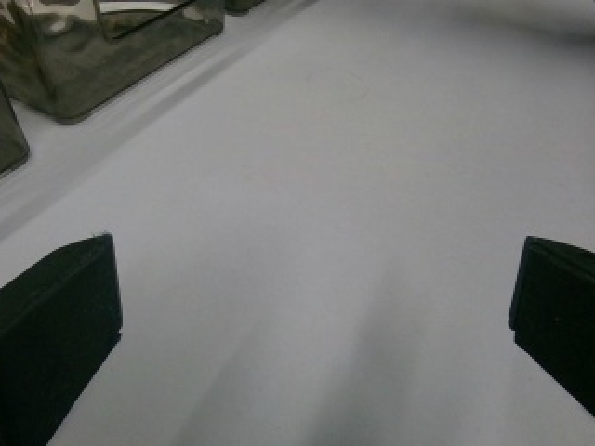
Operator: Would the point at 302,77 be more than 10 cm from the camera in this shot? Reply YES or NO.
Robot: YES.
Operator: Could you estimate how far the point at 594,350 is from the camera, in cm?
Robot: 7.4
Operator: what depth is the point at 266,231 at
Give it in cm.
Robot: 17.6
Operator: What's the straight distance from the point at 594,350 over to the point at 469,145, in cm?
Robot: 18.4
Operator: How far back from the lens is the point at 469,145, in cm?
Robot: 23.8
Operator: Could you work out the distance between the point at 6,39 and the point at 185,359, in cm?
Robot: 16.7
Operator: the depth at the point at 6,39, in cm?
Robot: 17.7
